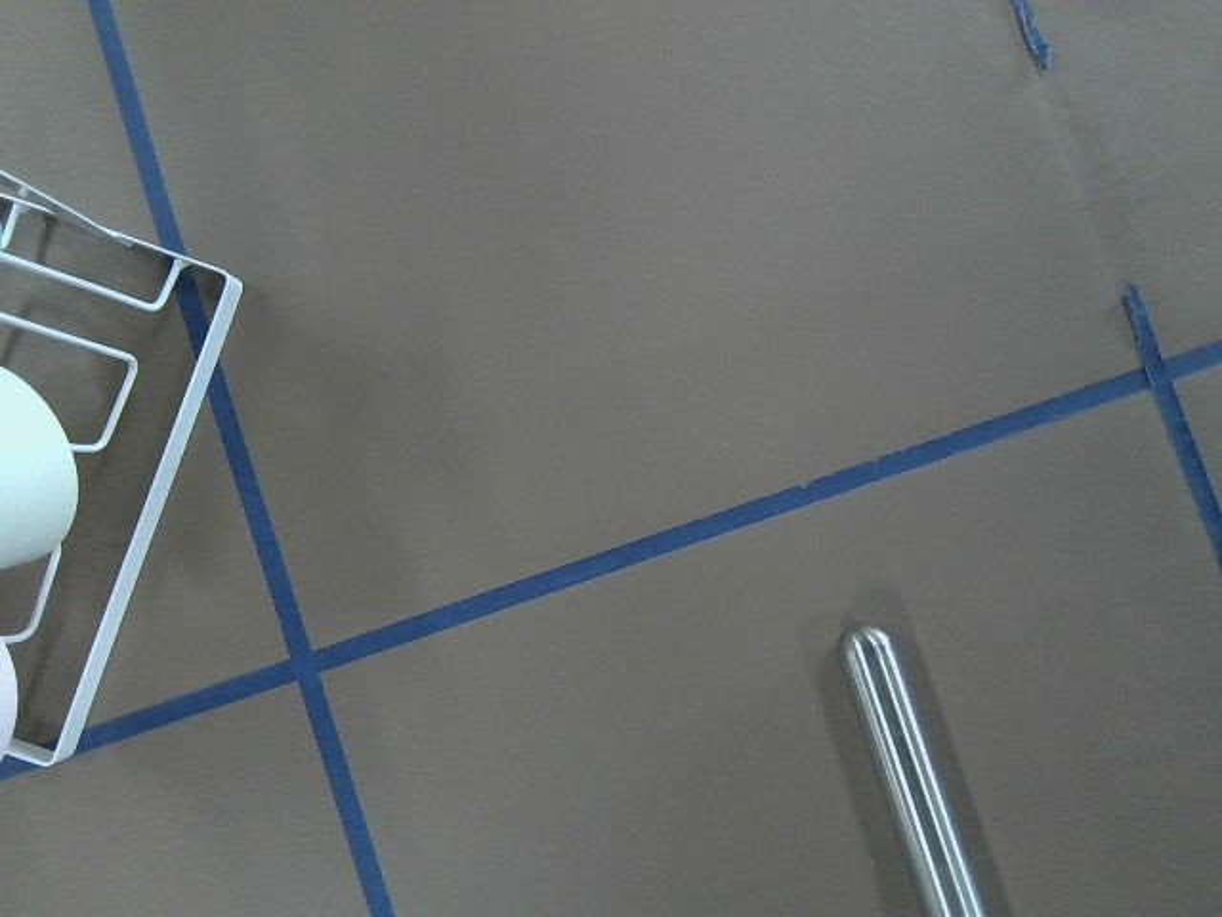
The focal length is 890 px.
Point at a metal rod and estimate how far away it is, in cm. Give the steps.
Pixel: (867, 650)
Endpoints: (884, 783), (931, 767)
Size in the image = sqrt((931 - 884)^2 + (783 - 767)^2) = 50 px
True size ≈ 2.1 cm
Distance from the camera = focal length * true size / size in the image = 890 * 2.1 / 50 = 37.4 cm
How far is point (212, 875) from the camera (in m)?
0.39
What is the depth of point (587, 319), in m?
0.40
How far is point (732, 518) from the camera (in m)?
0.39
